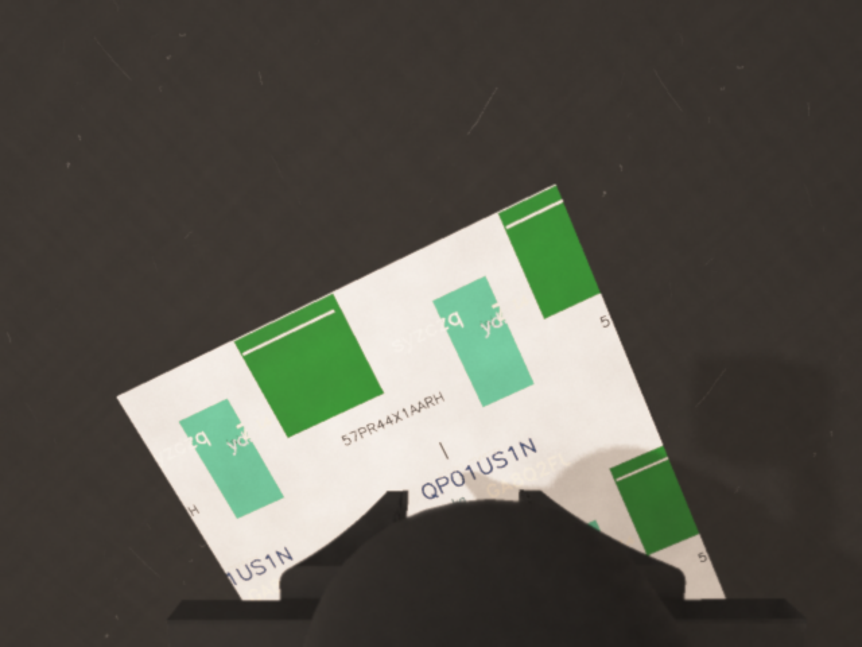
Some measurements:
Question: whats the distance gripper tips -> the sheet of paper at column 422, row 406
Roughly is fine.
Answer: Measured at the fingertips, my distance to the sheet of paper at column 422, row 406 is 2 inches.

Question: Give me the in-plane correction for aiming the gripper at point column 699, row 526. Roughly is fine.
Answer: Pointing the fingers straight at point column 699, row 526 calls for a shift of 5 inches right and 2 inches down.

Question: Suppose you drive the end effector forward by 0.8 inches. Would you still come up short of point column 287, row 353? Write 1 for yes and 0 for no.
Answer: 1

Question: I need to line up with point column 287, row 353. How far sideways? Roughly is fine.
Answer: With respect to the gripper tips, the lateral displacement of point column 287, row 353 is 3 inches left.

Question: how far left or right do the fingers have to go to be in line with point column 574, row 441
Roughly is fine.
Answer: The sideways correction needed to align the end effector with point column 574, row 441 is 2 inches right.

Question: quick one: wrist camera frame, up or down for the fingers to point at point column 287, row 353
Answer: To point straight at point column 287, row 353, the robot's hand shifts in its camera picture up.

